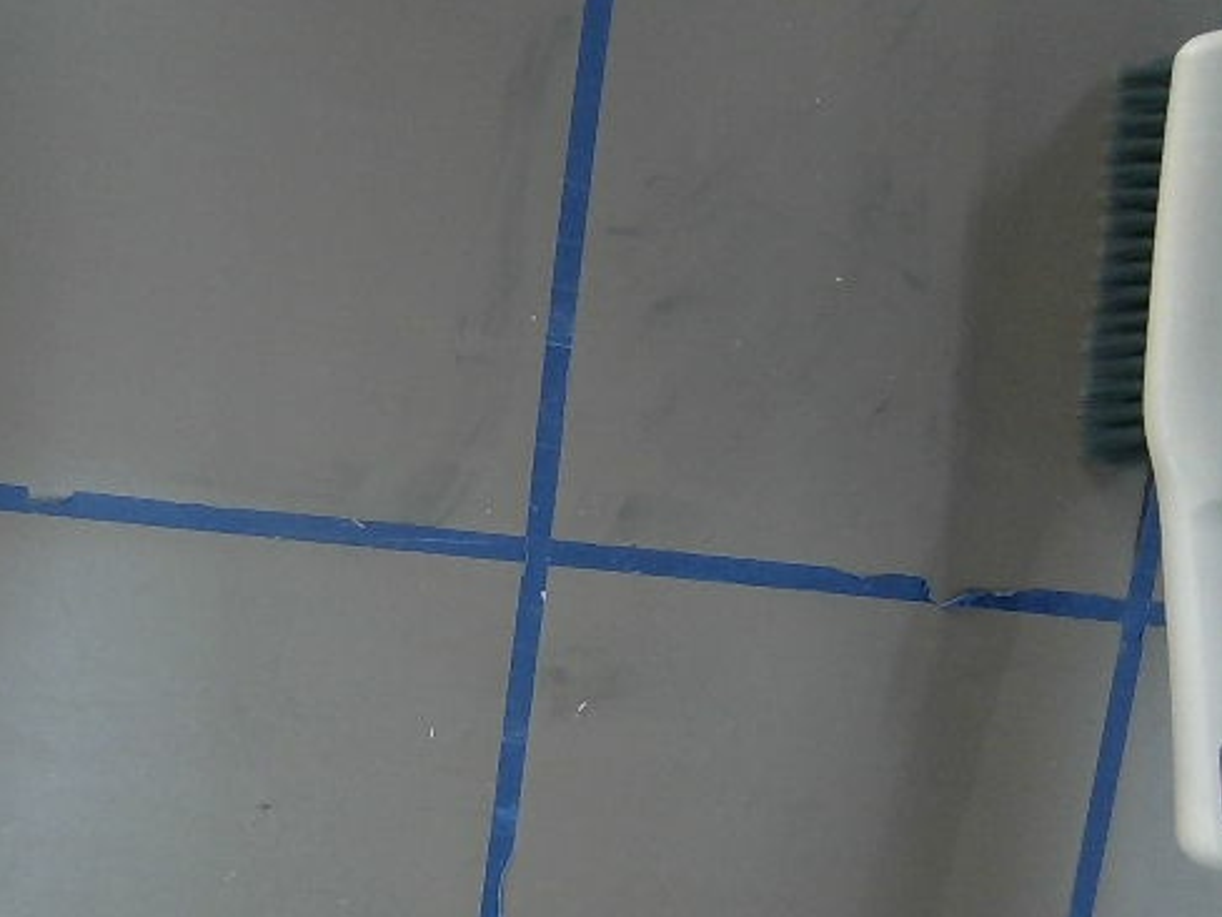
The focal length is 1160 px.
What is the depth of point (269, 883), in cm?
45.3
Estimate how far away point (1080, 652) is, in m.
0.456
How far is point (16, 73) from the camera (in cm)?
40.6
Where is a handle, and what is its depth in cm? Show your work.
Location: (1203, 559)
Opposite edges: (1204, 503), (1220, 865)
Apparent size = √((1220 − 1204)² + (865 − 503)²) = 362 px
Physical size ≈ 11.9 cm
Depth = focal length × physical size ÷ apparent size = 1160 × 11.9 ÷ 362 = 38.1 cm
